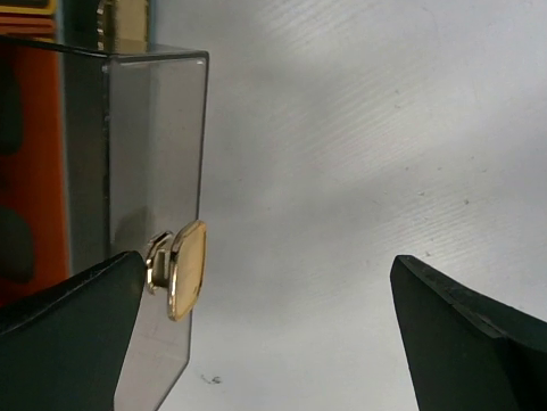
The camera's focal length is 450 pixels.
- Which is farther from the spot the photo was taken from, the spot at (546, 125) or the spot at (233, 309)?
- The spot at (233, 309).
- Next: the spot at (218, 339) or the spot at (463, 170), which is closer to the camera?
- The spot at (463, 170).
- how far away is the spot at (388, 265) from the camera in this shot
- Around 277mm.
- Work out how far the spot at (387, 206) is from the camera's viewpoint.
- Around 264mm.
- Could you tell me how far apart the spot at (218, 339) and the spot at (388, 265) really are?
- Around 143mm.
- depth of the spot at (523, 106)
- Around 226mm.
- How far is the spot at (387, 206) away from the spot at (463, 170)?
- Around 47mm.
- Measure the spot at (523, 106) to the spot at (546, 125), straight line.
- Around 16mm.
